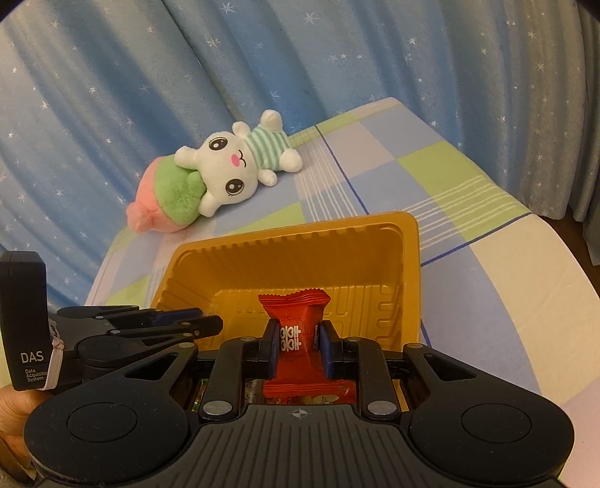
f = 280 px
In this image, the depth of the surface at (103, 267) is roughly 59.9 cm.
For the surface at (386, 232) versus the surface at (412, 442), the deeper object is the surface at (386, 232).
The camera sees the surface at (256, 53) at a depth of 49.7 cm.
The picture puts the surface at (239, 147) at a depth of 40.7 cm.
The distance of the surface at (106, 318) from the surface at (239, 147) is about 31.9 cm.
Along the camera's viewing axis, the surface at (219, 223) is 44.9 cm out.
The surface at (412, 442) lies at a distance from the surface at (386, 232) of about 18.1 cm.
